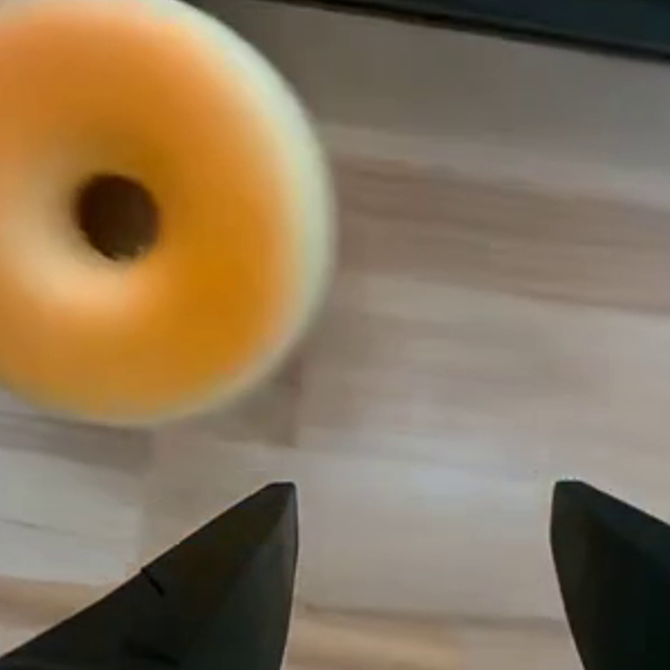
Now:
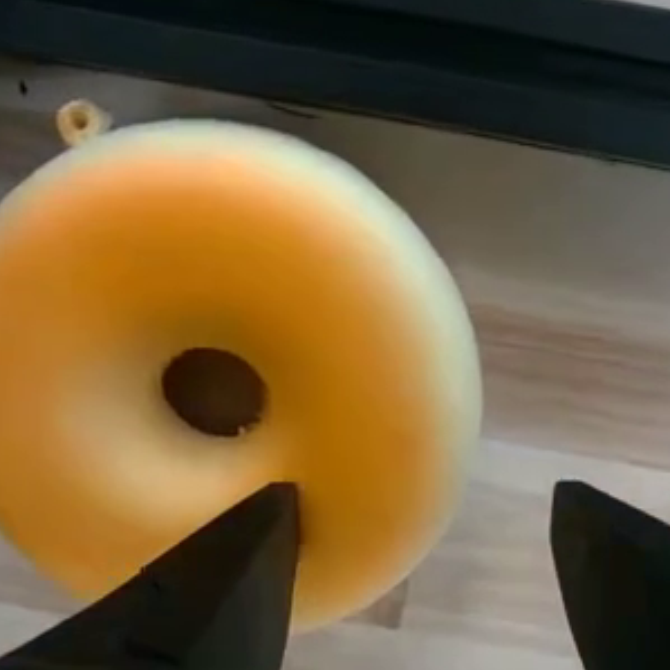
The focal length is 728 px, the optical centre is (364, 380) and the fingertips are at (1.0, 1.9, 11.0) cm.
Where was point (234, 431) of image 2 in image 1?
[135, 252]
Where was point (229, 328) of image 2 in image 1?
[128, 152]
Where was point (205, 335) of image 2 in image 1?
[109, 160]
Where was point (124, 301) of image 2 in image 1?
[41, 127]
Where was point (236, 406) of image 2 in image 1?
[138, 230]
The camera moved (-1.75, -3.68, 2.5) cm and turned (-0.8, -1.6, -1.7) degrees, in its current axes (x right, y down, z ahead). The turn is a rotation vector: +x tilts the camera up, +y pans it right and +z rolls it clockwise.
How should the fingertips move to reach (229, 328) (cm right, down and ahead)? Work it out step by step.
Same point in image 1: (128, 152)
Lens distortion: small
Corrected for the turn = (128, 152) rotated by (0.8, 1.6, 1.7) degrees = (156, 136)
Parallax in y = 136 − 328 = -192 px
Pixels from centre = 136 − 380 = -244 px
Depth = (focal length × move down − pixels from centre × move ahead) / parallax = (728 × (-3.68) − (-244) × 2.5) / (-192) = (-2679.04 − (-610)) / (-192) = -2069.04 / (-192) = 10.8 cm
Right of the camera = (x − centre x) × depth / focal length = (229 − 364) × 10.8 / 728 = -2.0 cm
Down from the camera = (y − centre y) × depth / focal length = (328 − 380) × 10.8 / 728 = -0.8 cm
From the fingertips = (right, down, depth) − fingertips = (-2.0, -0.8, 10.8) − (1.0, 1.9, 11.0) = (-3.0, -2.7, -0.2) cm
Between the fingers? no
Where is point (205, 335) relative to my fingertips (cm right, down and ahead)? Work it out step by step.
Same point in image 1: (109, 160)
Lens distortion: small
Corrected for the turn = (109, 160) rotated by (0.8, 1.6, 1.7) degrees = (137, 144)
Parallax in y = 144 − 335 = -191 px
Pixels from centre = 144 − 380 = -236 px
Depth = (focal length × move down − pixels from centre × move ahead) / parallax = (728 × (-3.68) − (-236) × 2.5) / (-191) = (-2679.04 − (-590)) / (-191) = -2089.04 / (-191) = 10.9 cm
Right of the camera = (x − centre x) × depth / focal length = (205 − 364) × 10.9 / 728 = -2.4 cm
Down from the camera = (y − centre y) × depth / focal length = (335 − 380) × 10.9 / 728 = -0.7 cm
From the fingertips = (right, down, depth) − fingertips = (-2.4, -0.7, 10.9) − (1.0, 1.9, 11.0) = (-3.4, -2.6, -0.1) cm
Between the fingers? no
